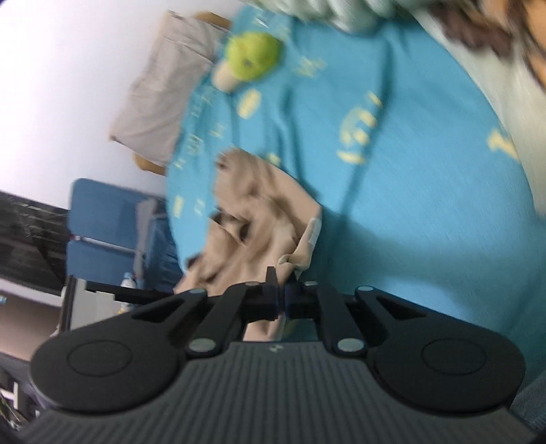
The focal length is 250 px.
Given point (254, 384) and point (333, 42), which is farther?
point (333, 42)

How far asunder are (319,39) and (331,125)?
0.208m

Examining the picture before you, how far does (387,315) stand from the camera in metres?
0.069

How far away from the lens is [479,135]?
14.0 centimetres

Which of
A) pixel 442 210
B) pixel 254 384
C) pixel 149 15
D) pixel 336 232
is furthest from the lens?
pixel 149 15

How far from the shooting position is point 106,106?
0.989 meters

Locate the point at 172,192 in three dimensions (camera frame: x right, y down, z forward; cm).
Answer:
(-37.0, -7.2, 83.6)

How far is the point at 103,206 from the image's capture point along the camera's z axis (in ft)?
3.957

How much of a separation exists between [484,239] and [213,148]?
566 mm

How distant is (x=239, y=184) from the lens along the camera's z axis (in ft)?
1.050

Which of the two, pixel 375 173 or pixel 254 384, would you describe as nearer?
pixel 254 384

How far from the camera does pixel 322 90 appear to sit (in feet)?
1.034

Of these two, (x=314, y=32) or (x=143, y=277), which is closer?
(x=314, y=32)

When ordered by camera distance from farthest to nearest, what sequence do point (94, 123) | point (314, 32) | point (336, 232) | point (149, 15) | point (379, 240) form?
point (94, 123)
point (149, 15)
point (314, 32)
point (336, 232)
point (379, 240)

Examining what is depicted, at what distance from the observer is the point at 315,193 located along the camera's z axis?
26.3 cm

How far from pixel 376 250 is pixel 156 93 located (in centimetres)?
107.8

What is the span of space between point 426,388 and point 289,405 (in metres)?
0.029

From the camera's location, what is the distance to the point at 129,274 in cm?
134.2

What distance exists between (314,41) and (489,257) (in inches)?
16.27

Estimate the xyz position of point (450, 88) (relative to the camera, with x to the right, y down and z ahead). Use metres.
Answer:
(0.151, -0.109, 0.164)

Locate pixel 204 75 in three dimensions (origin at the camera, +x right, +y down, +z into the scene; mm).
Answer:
(-281, -526, 848)

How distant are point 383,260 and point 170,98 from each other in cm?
104.9

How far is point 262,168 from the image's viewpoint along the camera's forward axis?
1.025 ft
